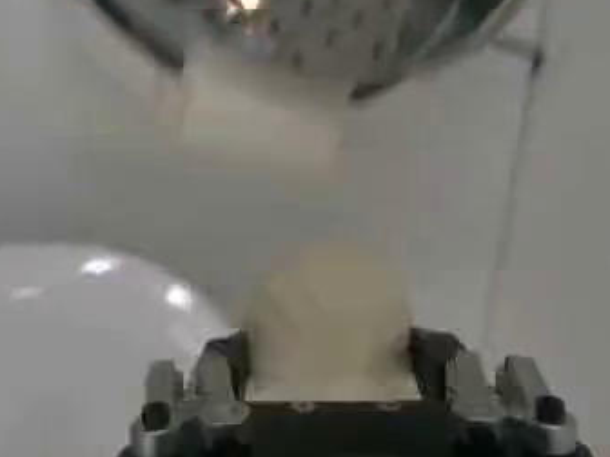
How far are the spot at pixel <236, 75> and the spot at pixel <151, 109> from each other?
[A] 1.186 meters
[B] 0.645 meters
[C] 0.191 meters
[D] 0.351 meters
C
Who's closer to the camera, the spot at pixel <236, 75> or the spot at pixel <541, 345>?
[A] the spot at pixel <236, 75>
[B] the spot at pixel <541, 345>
A
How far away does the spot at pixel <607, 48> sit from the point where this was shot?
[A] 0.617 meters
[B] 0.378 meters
A
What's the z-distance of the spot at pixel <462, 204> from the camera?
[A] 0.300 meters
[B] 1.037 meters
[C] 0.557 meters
C
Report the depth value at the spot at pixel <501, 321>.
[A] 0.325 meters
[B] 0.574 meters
B
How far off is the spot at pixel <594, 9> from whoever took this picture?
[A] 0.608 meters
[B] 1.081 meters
A
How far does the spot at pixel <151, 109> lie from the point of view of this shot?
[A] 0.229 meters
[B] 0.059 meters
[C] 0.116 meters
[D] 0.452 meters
D
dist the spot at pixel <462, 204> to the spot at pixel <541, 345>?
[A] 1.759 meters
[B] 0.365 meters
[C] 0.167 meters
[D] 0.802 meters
C
